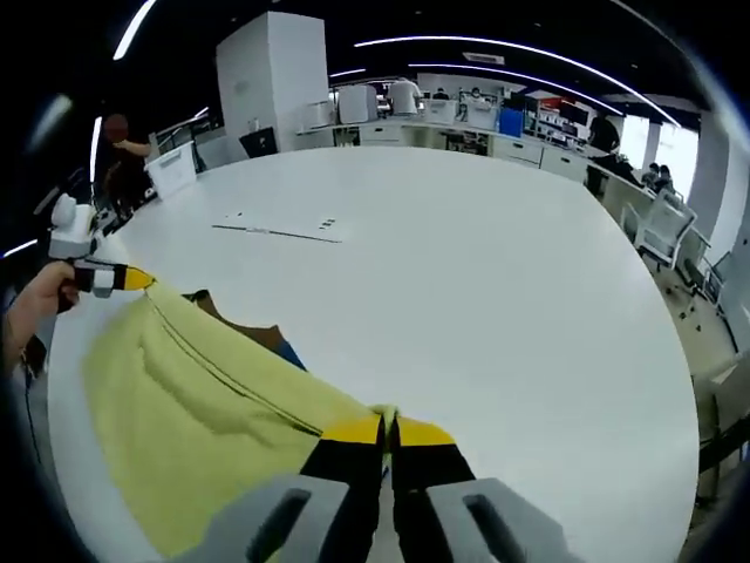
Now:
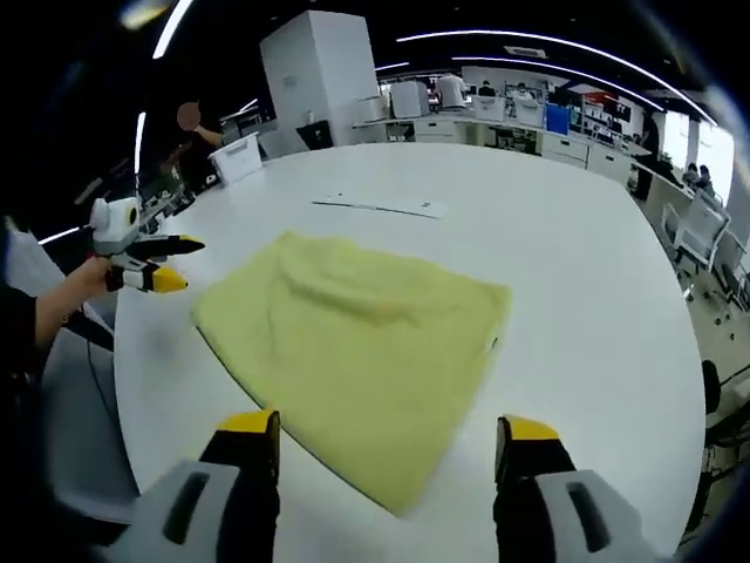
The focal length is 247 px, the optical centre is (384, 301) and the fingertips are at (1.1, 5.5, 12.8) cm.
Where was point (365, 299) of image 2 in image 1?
[204, 397]
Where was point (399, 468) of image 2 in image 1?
out of view
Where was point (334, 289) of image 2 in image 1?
[179, 376]
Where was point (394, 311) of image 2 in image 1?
[231, 416]
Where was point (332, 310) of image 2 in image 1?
[176, 400]
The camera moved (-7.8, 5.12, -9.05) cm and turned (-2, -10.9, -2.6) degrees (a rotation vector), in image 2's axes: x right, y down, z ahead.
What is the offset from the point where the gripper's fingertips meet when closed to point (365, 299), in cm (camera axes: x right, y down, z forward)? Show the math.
Match in image 1: (204, 397)
Lens distortion: too large to triangulate
Depth ≈ 24.7 cm
Right of the camera = (x - centre x) × depth / focal length = (365 - 384) × 24.7 / 247 = -1.9 cm
Down from the camera = (y - centre y) × depth / focal length = (299 - 301) × 24.7 / 247 = -0.2 cm
From the fingertips = (right, down, depth) - fingertips = (-1.9, -0.2, 24.7) - (1.1, 5.5, 12.8) = (-3.0, -5.7, 11.9) cm
If I closed now, would that point be between the fingertips? no
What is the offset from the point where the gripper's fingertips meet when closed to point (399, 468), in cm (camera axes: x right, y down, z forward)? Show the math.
Match in image 1: out of view, so can't triangulate
Depth ≈ 13.9 cm
Right of the camera ≈ 1.0 cm
Down from the camera ≈ 11.3 cm
From the fingertips = (right, down, depth) - fingertips = (1.0, 11.3, 13.9) - (1.1, 5.5, 12.8) = (-0.1, 5.8, 1.1) cm
If I closed now, would that point be between the fingertips? no
